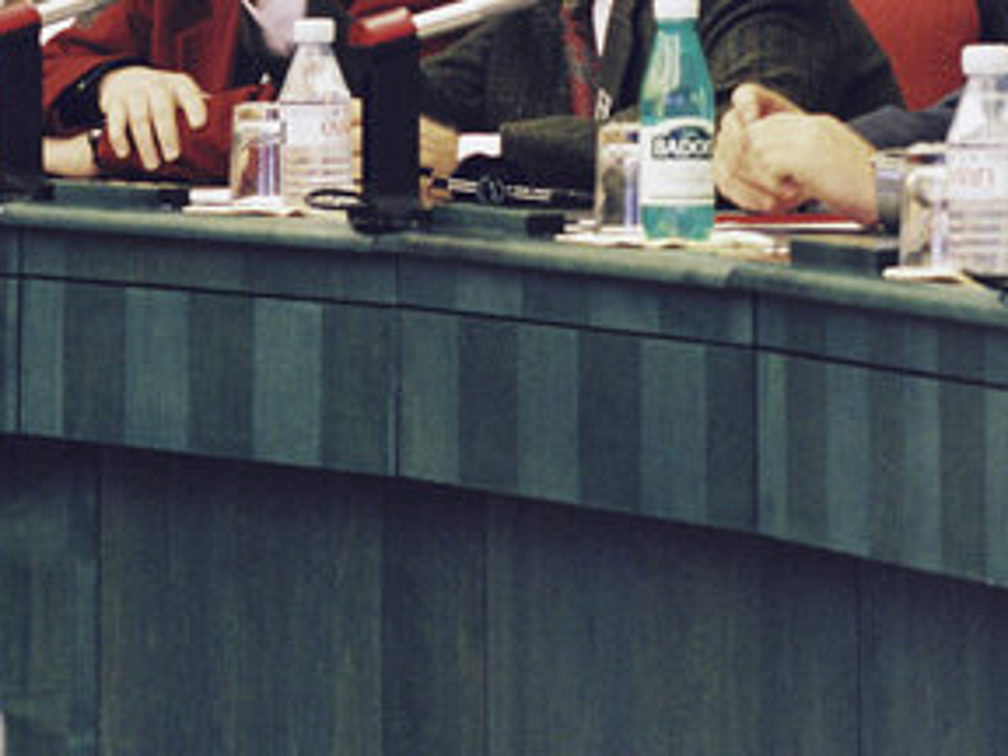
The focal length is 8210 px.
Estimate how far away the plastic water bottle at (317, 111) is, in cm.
793.4
